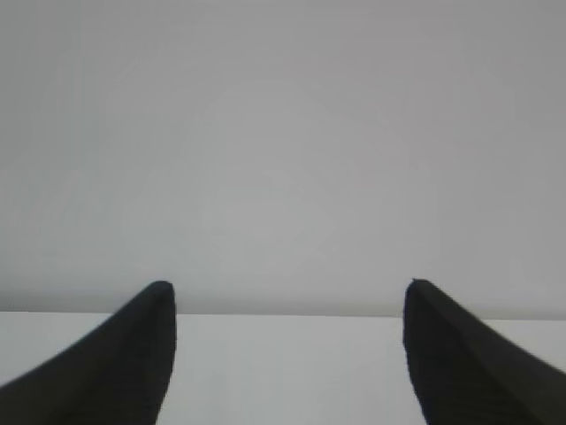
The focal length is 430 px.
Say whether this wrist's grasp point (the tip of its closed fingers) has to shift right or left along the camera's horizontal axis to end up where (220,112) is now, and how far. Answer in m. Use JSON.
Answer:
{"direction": "left", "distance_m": 0.064}

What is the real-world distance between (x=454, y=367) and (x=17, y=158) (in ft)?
1.511

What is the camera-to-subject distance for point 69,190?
0.457 m

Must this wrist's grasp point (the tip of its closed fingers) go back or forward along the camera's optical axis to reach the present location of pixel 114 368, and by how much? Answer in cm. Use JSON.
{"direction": "back", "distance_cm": 3.9}

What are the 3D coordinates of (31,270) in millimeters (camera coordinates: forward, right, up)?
(500, -287, -82)

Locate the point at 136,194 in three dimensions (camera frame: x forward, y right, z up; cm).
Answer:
(46.6, -15.6, 0.4)

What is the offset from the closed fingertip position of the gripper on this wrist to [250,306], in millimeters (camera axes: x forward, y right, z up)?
(432, -43, -106)

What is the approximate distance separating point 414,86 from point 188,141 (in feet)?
0.759

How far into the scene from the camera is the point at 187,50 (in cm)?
40.0

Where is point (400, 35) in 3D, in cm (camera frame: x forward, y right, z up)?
(41.1, 11.0, 15.2)

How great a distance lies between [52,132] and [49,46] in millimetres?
81

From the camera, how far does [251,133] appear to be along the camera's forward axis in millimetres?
442

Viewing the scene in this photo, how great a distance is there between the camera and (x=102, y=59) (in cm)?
39.8

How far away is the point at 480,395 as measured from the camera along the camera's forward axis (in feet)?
0.255

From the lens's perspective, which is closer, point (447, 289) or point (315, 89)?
point (315, 89)

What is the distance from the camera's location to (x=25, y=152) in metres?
0.432

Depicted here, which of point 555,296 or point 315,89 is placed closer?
point 315,89

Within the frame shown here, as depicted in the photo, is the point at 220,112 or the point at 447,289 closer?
the point at 220,112

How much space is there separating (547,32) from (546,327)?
381mm

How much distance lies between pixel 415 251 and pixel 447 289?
0.272 feet

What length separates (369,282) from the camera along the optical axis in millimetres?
557

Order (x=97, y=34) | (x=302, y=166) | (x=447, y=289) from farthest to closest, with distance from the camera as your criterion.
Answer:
(x=447, y=289), (x=302, y=166), (x=97, y=34)

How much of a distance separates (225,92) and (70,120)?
15.1cm

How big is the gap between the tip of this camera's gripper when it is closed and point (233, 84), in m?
0.332

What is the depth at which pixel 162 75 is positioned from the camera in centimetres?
40.9

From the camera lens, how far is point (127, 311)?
9.9cm

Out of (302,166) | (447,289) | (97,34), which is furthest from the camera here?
(447,289)
